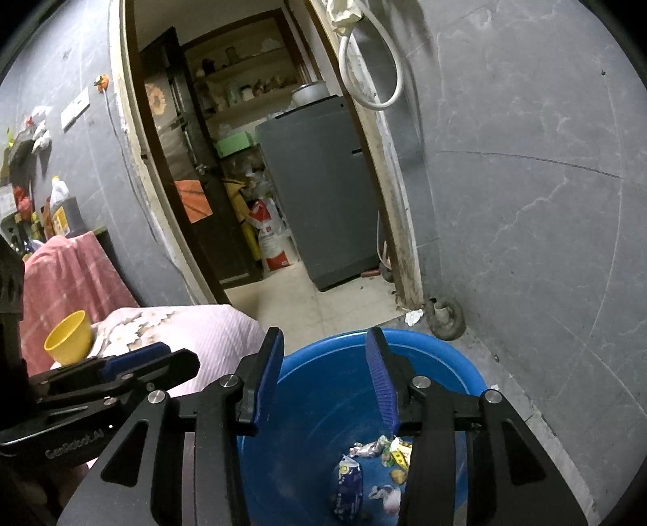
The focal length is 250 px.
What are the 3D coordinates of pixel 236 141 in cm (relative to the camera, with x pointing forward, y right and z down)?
(152.6, -59.8, -90.9)

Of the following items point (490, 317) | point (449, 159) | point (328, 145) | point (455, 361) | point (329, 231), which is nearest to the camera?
point (455, 361)

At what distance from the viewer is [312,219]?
3.512 feet

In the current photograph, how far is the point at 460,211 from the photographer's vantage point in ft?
1.895

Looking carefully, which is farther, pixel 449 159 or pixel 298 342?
pixel 298 342

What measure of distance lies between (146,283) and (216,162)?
39.10 inches

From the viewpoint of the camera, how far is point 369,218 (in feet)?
3.618

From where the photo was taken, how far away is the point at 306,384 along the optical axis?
309mm

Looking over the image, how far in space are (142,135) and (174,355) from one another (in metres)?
0.804

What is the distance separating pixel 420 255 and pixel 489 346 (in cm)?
38.1

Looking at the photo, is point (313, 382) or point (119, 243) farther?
point (119, 243)

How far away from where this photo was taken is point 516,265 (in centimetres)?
41.5

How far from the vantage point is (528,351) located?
0.417 metres

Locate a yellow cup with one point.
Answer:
[69,338]

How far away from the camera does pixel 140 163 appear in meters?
0.561

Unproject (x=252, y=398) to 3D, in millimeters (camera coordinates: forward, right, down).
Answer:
(71, -22, 42)

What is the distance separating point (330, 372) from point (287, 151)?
0.889 meters

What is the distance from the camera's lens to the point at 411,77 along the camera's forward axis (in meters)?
0.488
